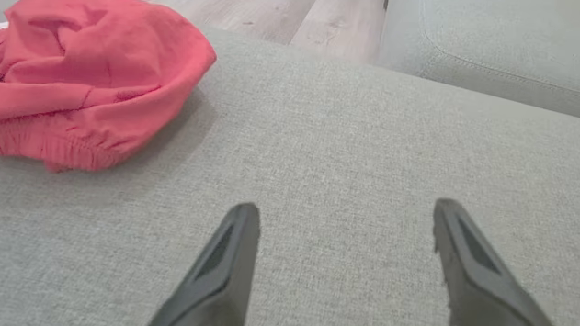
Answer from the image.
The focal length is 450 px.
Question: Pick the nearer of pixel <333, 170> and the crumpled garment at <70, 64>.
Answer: the crumpled garment at <70, 64>

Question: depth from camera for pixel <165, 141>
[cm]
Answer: 28.9 centimetres

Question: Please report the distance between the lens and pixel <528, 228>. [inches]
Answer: 10.2 inches

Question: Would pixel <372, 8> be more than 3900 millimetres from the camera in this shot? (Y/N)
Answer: N

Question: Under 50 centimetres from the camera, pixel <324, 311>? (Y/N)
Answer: Y

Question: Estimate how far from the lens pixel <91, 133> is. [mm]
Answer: 236 millimetres

